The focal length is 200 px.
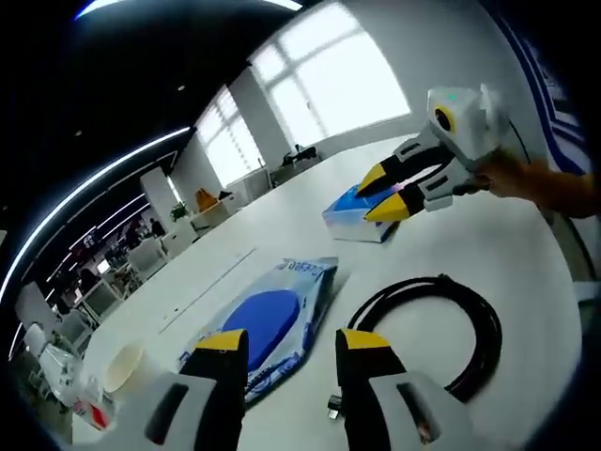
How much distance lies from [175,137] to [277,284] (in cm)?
529.8

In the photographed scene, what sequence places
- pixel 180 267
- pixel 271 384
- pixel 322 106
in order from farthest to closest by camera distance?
pixel 322 106, pixel 180 267, pixel 271 384

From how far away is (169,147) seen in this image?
13.291ft

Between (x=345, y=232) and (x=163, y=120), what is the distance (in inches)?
186.00

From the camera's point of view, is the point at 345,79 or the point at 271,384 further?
the point at 345,79

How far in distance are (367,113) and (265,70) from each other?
1778 mm

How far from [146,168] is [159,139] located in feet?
3.392

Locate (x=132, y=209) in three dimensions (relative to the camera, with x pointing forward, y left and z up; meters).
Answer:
(3.880, 4.309, 0.790)

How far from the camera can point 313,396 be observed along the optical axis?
0.402ft

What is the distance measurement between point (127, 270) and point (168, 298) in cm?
283.5

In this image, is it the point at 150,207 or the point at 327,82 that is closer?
the point at 327,82

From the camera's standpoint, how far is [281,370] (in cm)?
15.1

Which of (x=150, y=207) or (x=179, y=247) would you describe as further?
(x=150, y=207)

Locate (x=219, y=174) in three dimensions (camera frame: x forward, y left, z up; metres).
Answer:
(4.386, 1.869, 1.566)

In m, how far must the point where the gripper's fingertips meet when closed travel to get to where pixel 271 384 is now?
0.085

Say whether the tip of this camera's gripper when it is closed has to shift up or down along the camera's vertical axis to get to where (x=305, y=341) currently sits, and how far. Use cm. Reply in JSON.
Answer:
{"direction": "down", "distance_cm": 4.5}

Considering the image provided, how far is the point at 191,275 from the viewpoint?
1.645ft

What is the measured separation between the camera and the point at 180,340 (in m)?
0.254

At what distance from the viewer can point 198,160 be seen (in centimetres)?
451.0

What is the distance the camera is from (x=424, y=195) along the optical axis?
0.535 ft

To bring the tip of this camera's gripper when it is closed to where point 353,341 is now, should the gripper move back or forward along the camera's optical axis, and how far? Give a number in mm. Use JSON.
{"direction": "back", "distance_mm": 32}

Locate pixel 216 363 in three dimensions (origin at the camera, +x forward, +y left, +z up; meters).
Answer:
(0.067, 0.034, -0.052)

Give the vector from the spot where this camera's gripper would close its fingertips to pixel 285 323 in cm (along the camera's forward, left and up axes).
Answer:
(7.2, 1.0, -3.9)

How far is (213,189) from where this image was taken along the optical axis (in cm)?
473.5

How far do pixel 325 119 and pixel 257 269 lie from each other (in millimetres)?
2551

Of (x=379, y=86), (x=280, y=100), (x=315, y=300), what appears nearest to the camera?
(x=315, y=300)

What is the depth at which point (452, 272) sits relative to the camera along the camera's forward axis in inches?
6.29
